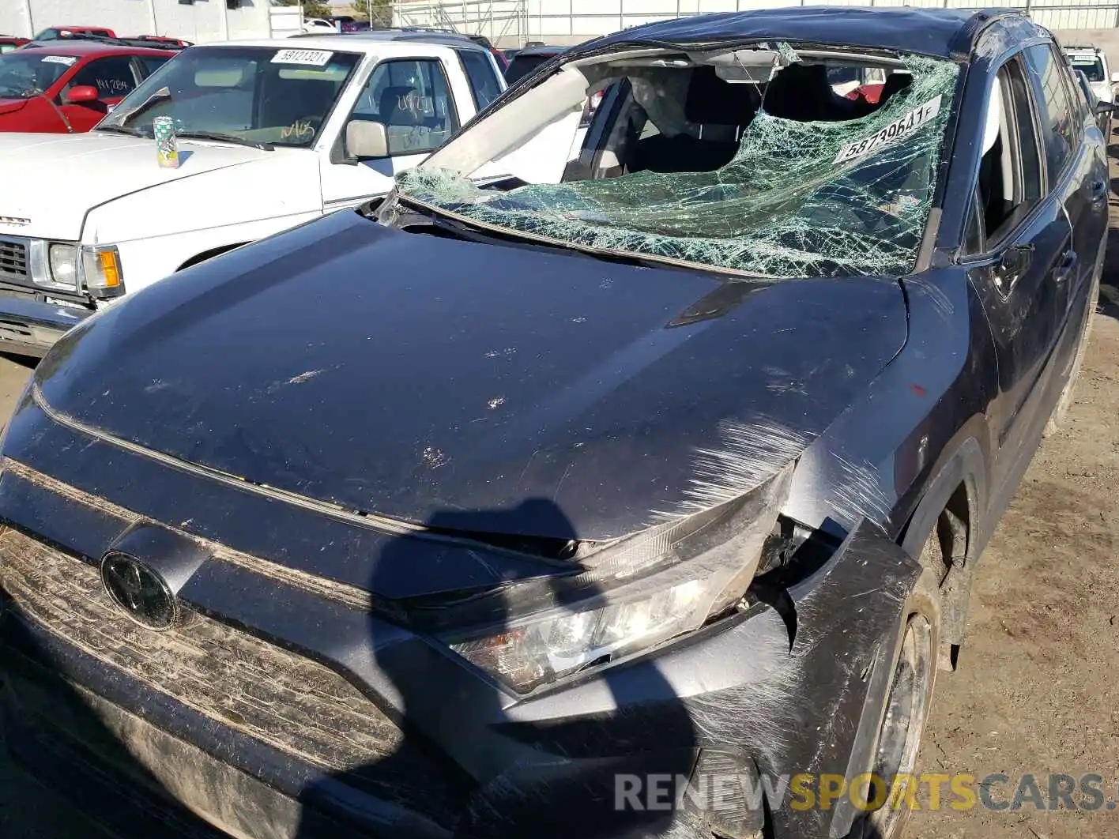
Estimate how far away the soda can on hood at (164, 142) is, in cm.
487.9
